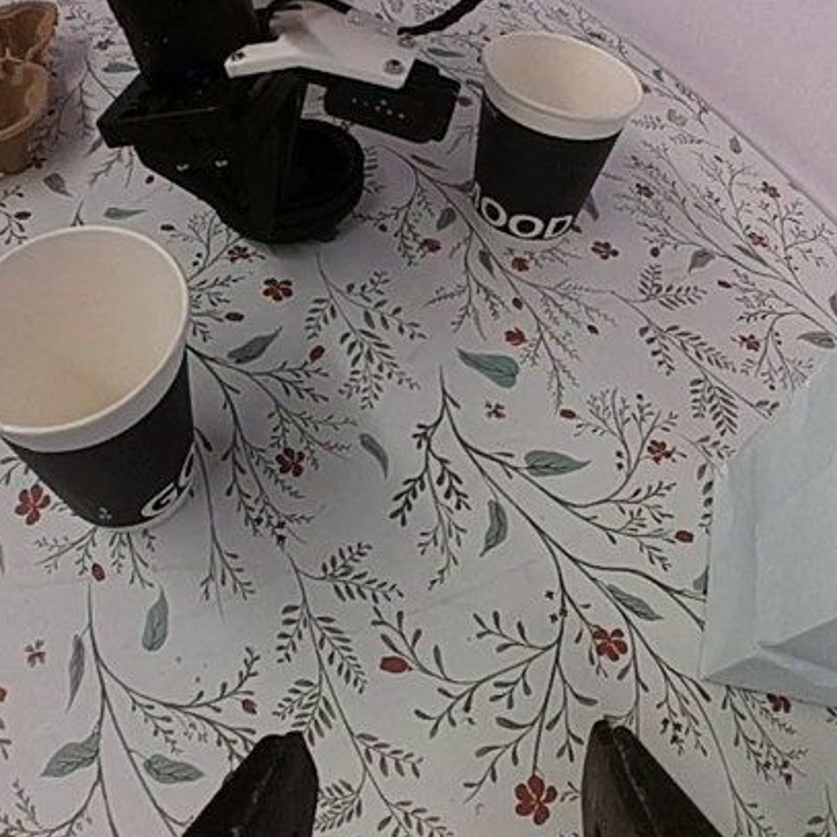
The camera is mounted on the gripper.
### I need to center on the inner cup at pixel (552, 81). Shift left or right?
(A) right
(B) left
A

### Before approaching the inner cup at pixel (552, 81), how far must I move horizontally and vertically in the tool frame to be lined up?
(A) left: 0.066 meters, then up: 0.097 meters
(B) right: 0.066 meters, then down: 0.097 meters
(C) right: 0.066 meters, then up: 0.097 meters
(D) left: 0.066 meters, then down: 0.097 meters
C

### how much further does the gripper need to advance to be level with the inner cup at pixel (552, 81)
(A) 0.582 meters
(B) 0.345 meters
B

